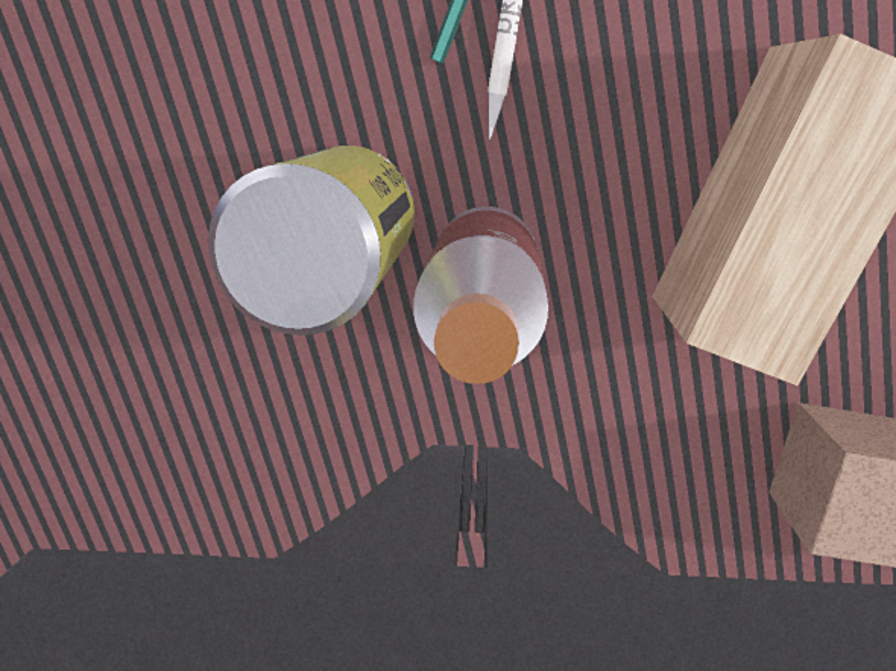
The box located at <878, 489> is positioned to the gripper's right.
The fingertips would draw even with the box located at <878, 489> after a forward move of 19.4 cm.
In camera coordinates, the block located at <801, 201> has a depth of 31.4 cm.
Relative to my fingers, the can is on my left.
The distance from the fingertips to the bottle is 11.9 cm.
